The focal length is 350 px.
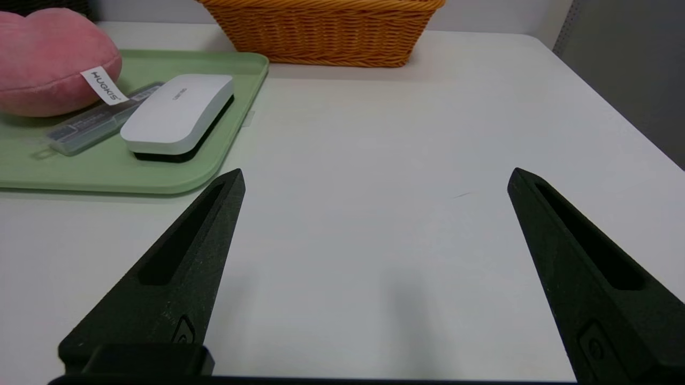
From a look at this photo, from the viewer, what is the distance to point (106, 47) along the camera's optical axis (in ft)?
1.08

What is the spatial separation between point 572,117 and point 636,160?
78 millimetres

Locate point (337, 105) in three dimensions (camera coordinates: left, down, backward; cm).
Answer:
(0.8, -9.7, -37.4)

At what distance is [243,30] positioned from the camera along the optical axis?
420mm

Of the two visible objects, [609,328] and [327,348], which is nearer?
[609,328]

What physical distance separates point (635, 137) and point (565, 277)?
13.88 inches

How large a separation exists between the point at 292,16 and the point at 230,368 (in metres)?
0.37

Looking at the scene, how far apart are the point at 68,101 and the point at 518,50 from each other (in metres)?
0.56

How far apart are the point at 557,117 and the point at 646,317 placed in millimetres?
357

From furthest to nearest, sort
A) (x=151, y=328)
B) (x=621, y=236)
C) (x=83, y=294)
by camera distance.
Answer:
(x=621, y=236)
(x=83, y=294)
(x=151, y=328)

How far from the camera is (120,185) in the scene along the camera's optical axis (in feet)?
0.86

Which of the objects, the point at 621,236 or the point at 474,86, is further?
the point at 474,86

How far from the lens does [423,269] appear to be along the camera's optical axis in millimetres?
219

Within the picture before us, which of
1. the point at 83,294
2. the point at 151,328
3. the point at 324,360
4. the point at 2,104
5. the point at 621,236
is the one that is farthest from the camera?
the point at 2,104

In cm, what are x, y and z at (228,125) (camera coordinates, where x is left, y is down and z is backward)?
(11.4, -6.8, -33.7)

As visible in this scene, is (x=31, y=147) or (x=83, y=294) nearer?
(x=83, y=294)

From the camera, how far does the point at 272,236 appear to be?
237 millimetres

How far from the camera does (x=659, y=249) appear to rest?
23.5 centimetres

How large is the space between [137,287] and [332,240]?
168 mm

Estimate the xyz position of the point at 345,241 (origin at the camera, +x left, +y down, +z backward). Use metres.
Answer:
(0.000, 0.032, -0.235)

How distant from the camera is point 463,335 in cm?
18.8

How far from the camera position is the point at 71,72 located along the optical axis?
30.5 centimetres

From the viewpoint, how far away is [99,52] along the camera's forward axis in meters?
0.32
